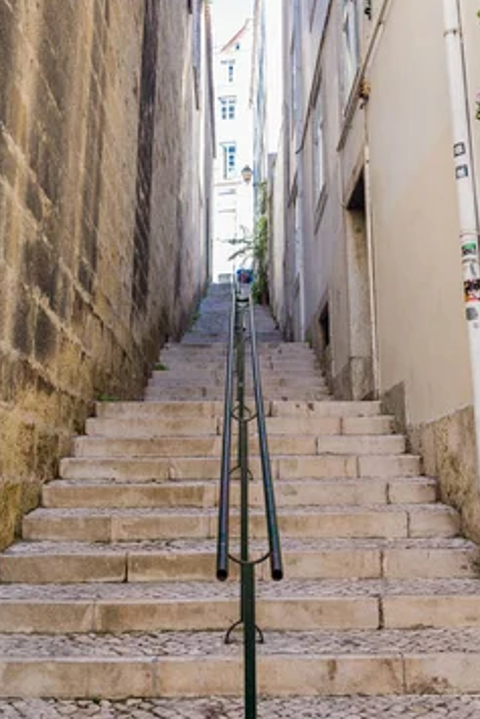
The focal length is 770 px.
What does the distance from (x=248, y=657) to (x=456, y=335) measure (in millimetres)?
2276

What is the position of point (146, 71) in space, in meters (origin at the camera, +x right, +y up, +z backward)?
(-1.01, 3.12, -8.04)

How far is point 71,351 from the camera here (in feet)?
16.0

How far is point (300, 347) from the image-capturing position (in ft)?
32.4

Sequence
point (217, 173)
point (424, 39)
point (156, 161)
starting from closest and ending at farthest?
point (424, 39) → point (156, 161) → point (217, 173)

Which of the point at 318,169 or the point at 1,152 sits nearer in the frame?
the point at 1,152

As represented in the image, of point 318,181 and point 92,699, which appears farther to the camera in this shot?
point 318,181

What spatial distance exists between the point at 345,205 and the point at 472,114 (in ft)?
12.6

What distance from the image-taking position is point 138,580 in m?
3.50

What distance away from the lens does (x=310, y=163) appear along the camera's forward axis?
10.5 meters

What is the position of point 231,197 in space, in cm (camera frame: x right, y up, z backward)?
(-36, 718, -3338)

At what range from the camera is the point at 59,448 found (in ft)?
14.8

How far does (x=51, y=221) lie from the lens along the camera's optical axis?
4.23 meters

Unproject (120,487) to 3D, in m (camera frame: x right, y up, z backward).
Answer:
(-0.63, -0.67, -4.18)

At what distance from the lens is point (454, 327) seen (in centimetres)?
397

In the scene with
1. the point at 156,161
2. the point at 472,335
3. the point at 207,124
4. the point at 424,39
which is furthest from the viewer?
the point at 207,124

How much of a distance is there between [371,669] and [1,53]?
2843mm

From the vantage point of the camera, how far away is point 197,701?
9.07ft

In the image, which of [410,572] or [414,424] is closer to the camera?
[410,572]

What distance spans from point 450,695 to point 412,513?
118cm

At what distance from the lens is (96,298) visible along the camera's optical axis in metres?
5.66

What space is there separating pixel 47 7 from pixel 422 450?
10.7 ft

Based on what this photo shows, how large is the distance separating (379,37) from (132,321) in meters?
3.43
